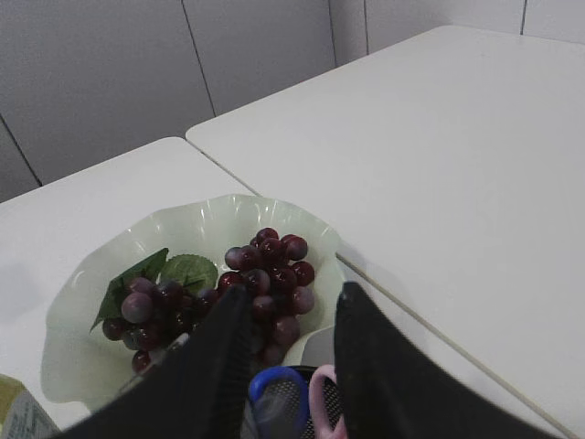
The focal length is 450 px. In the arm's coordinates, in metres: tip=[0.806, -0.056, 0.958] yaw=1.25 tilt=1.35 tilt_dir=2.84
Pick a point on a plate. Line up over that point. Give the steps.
Plate: at (81, 303)
Where the gripper would land: below the picture
Error right in the picture ≈ -0.172 m
Error up in the picture ≈ 0.152 m
Picture right, in the arm's axes = (cos(yaw), sin(yaw)) = (cos(1.25), sin(1.25)) = (0.315, 0.949)
Picture up, in the arm's axes = (-sin(yaw), cos(yaw)) = (-0.949, 0.315)
Move = error right × picture right + error up × picture up = -0.172 × (0.315, 0.949) + 0.152 × (-0.949, 0.315) = (-0.198, -0.115) m
New position = tip + move = (0.806, -0.056) + (-0.198, -0.115) = (0.608, -0.171) m
Length of the move = √((-0.198)² + (-0.115)²) = 0.229 m
Lined up to begin with (within 0.02 m)? 0.229 ≥ 0.02, so no
